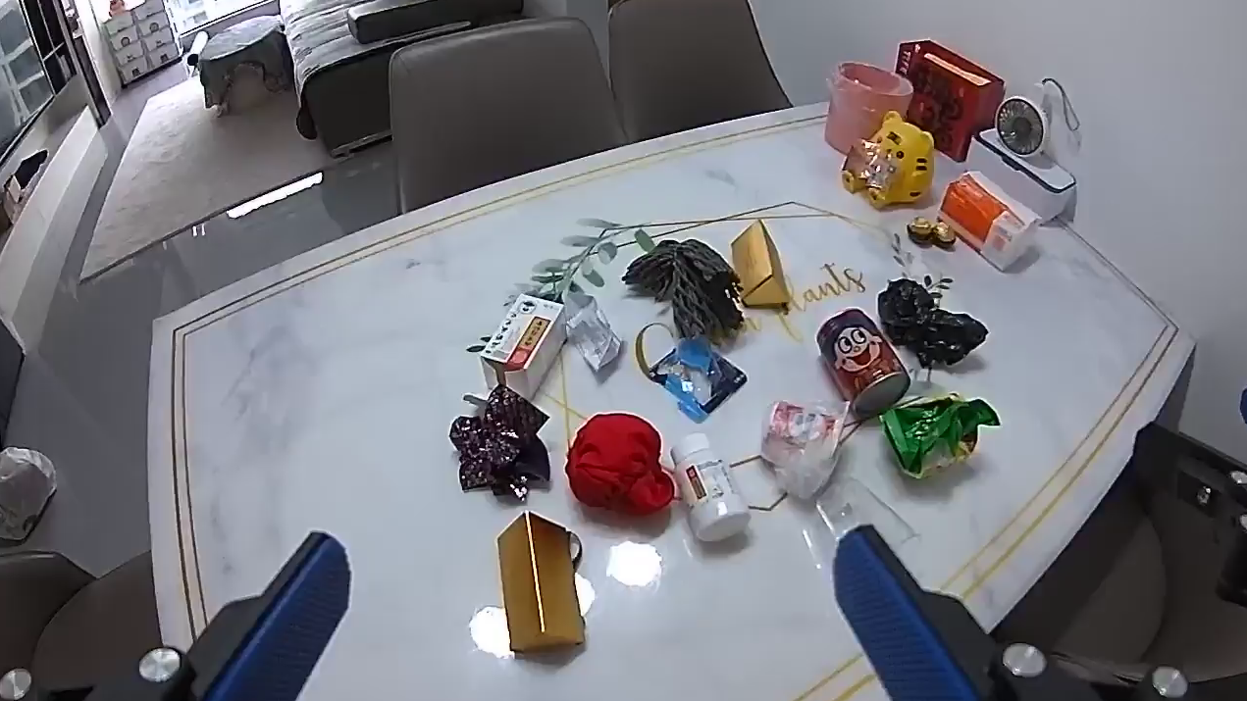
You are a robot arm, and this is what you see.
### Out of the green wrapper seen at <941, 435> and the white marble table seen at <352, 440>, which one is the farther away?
white marble table

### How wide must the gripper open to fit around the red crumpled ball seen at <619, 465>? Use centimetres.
7.4

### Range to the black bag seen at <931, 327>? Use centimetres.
54.7

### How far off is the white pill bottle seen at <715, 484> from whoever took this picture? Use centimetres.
44.1

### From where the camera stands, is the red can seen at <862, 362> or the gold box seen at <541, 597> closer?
gold box

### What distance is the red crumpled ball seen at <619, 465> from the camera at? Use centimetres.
44.3

